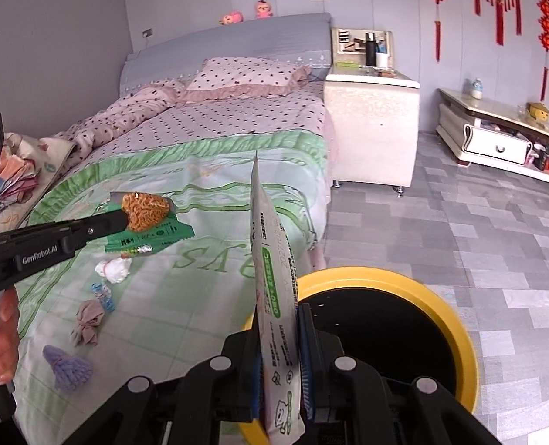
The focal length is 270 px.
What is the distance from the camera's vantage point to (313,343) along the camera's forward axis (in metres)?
0.09

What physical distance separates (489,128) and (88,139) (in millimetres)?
2528

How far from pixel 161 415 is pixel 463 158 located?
6.778 ft

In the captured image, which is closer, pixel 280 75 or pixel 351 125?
pixel 351 125

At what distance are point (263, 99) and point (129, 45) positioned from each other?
2042 millimetres

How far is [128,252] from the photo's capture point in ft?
0.66

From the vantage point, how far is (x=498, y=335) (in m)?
0.62

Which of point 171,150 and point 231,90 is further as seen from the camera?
point 231,90

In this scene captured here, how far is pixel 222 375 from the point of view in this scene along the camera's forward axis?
0.07 metres

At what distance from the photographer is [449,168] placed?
154.8cm

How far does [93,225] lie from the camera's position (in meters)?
0.17

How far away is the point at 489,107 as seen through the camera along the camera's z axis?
4.591 ft

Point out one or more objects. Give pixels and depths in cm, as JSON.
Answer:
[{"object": "white nightstand", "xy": [373, 123], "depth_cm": 114.9}, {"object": "tall pink-and-white drink pouch", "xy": [277, 301], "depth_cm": 10.4}, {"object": "green bedspread", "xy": [203, 188], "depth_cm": 60.8}]

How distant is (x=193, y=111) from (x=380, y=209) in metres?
1.20

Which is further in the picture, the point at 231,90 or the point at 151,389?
the point at 231,90

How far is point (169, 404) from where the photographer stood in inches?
2.41

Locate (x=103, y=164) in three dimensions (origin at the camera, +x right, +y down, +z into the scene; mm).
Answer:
(-695, -250, 918)

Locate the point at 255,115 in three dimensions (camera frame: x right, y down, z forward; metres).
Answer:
(-0.087, -0.489, 1.146)
